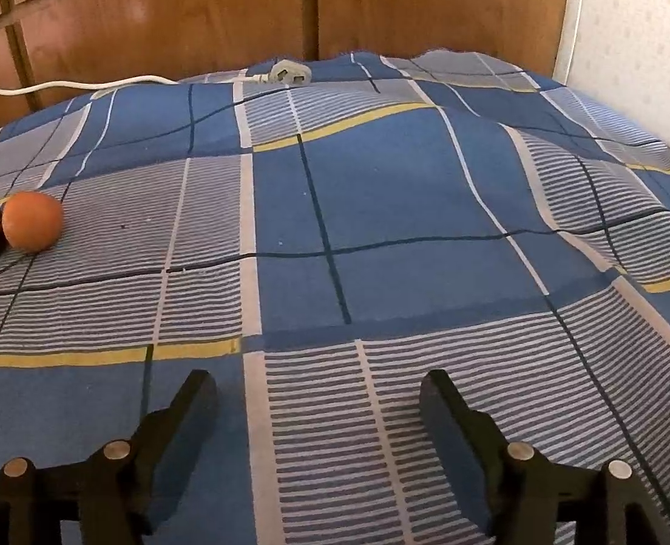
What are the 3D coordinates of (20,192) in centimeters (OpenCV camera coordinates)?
(-18.4, -4.8, 15.8)

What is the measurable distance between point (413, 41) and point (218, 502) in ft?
1.683

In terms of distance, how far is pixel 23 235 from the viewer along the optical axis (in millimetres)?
153

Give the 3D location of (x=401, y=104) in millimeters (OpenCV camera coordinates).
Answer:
(45, -112, 230)

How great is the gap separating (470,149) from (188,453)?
0.218 meters

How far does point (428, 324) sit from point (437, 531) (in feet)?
0.261

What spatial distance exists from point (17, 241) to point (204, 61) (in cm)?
33.6

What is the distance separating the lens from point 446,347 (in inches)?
5.36

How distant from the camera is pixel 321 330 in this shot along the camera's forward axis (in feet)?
0.461

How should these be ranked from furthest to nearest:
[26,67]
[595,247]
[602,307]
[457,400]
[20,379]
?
[26,67] > [595,247] > [602,307] > [20,379] > [457,400]

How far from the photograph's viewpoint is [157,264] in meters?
0.165

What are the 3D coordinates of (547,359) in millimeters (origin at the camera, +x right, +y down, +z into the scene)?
(87, 35, 132)

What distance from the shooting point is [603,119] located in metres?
0.325

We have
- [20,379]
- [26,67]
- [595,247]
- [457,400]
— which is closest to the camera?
[457,400]

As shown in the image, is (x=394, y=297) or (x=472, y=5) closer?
(x=394, y=297)

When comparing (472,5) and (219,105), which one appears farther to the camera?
(472,5)

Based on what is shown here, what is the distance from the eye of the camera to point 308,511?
0.302ft

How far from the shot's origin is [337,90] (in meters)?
0.245

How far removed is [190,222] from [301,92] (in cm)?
13.1

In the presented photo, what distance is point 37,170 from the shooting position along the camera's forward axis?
0.240 metres

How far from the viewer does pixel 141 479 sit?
2.41 inches

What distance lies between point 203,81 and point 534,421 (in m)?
0.419

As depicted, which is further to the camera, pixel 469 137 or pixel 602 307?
pixel 469 137
